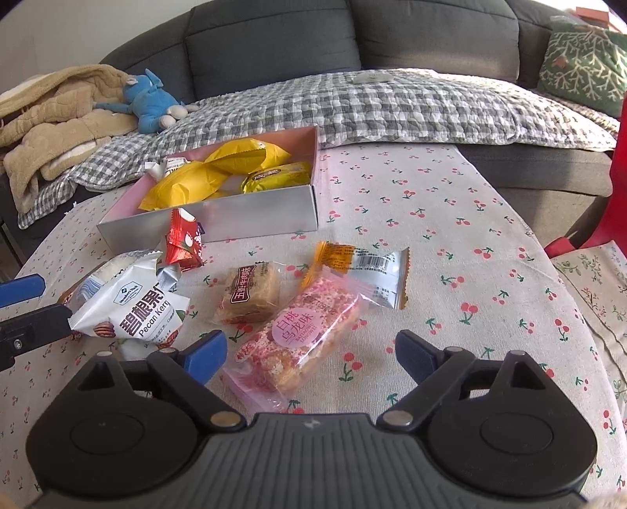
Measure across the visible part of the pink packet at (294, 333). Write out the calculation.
Physical size ≈ 3.6 cm
Edge pixels: (275, 314), (322, 361)
Size in the image = sqrt((322 - 275)^2 + (361 - 314)^2) = 66 px
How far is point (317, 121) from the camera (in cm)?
40.3
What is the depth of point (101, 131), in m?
0.648
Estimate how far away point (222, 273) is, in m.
0.238
